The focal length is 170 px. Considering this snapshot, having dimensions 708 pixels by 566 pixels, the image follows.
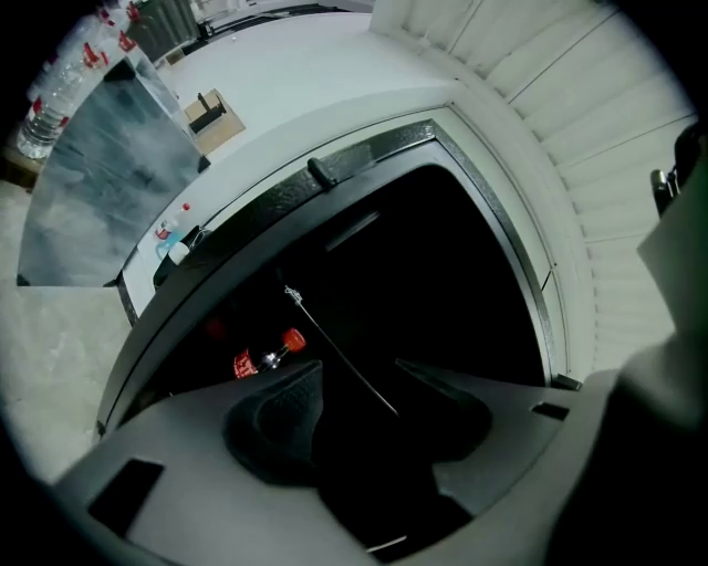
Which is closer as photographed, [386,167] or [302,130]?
[386,167]

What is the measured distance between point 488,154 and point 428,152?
1657 mm

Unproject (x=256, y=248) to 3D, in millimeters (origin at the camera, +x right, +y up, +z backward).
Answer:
(-50, 16, -74)

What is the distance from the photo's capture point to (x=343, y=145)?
0.784 metres

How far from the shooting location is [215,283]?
0.070 meters

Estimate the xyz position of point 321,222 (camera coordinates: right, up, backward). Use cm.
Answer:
(-1.8, 3.0, -8.1)

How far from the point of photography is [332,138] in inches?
30.76

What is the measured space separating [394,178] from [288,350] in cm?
21.8

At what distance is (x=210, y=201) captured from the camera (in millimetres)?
598

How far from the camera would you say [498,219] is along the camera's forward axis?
10.1 cm

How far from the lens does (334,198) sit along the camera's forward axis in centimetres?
8.2

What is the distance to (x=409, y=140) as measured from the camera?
93 millimetres

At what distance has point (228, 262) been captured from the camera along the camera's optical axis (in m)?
0.072

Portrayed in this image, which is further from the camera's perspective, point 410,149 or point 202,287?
point 410,149

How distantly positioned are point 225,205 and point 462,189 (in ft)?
3.318

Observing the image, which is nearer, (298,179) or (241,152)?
(298,179)

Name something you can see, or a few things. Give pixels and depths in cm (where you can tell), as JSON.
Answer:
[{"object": "shelf", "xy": [343, 345]}, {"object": "bottle", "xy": [272, 355], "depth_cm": 19.0}]

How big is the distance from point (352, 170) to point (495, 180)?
153.2 centimetres
